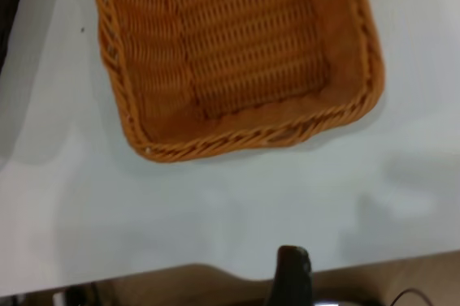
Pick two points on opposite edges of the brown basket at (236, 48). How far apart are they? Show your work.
Physical span ~ 19.9 cm
Edges: (103, 58), (371, 21)
Span in pixels = sqrt((371 - 103)**2 + (58 - 21)**2) = 271 px
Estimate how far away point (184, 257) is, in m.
0.45
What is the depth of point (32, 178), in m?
0.49
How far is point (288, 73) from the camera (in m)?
0.43
